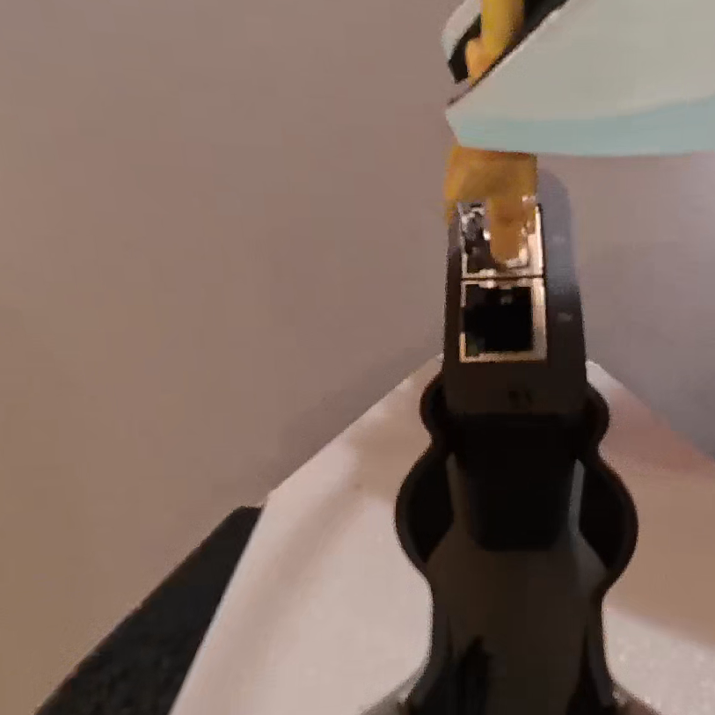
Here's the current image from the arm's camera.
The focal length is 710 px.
Give me the range from the camera to the point at 590,114.
1. 40 millimetres
2. 79 millimetres
3. 299 millimetres
4. 154 millimetres
2
Give me the range from the camera to the point at 518,387.
1. 104 millimetres
2. 222 millimetres
1
Give me the range from the camera to the point at 692,684.
1. 102 millimetres
2. 61 millimetres
3. 171 millimetres
2
Give me the range from the camera to the point at 457,556.
1. 91 millimetres
2. 56 millimetres
3. 35 millimetres
4. 147 millimetres
4
Give me the range from the camera to the point at 569,25.
1. 144 millimetres
2. 77 millimetres
2
Give me the range from the camera to the point at 368,25.
1. 65 millimetres
2. 237 millimetres
3. 452 millimetres
4. 125 millimetres
2
50 millimetres — is the point at 693,487 closer than that to the camera?
1. No
2. Yes
1
